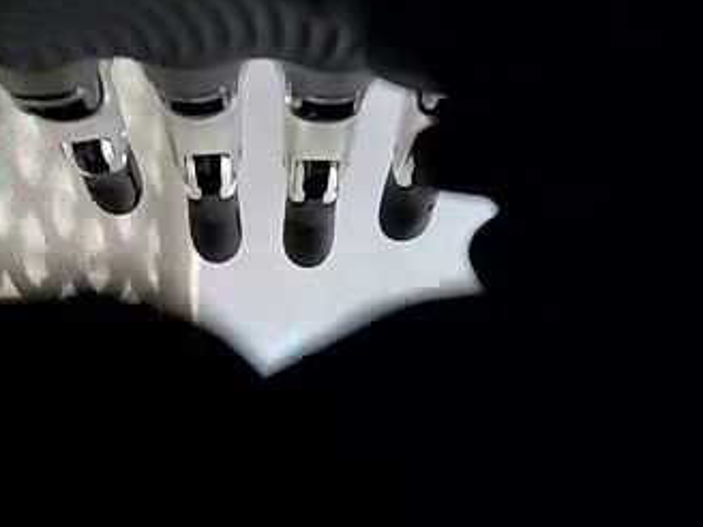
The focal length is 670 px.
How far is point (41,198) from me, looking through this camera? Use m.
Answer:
The estimated depth of point (41,198) from the camera is 0.229 m.
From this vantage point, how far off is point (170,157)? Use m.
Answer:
In camera coordinates, point (170,157) has a depth of 0.227 m.
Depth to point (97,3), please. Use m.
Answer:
Point (97,3) has a depth from the camera of 0.064 m.
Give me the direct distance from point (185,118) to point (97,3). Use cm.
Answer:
Between point (185,118) and point (97,3), the distance is 8.5 cm.
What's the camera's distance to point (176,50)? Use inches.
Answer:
Point (176,50) appears at a camera distance of 2.7 in.
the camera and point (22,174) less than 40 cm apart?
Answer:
yep
